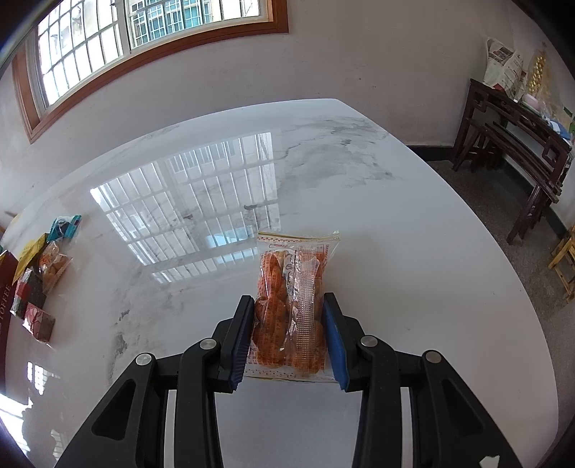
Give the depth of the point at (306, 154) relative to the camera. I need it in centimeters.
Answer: Approximately 24.5 centimeters.
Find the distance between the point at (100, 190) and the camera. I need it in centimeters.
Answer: Approximately 25.4 centimeters.
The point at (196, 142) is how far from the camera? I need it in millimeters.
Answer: Approximately 303 millimeters.
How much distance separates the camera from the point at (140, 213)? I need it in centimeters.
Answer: Approximately 19.8 centimeters.
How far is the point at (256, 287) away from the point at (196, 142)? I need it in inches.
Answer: Approximately 11.0 inches.
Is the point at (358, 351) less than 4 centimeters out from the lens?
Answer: No.
